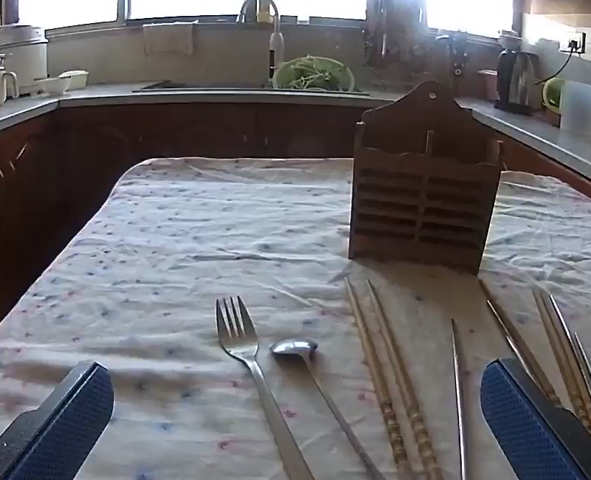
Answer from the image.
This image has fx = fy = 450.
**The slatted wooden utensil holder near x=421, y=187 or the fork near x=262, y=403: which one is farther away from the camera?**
slatted wooden utensil holder

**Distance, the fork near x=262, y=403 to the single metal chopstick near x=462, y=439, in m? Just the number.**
0.13

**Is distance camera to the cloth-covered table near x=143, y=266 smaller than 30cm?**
no

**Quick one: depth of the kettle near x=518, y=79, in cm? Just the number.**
135

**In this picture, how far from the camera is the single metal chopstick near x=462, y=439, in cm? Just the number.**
24

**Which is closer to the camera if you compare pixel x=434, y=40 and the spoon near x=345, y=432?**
spoon near x=345, y=432

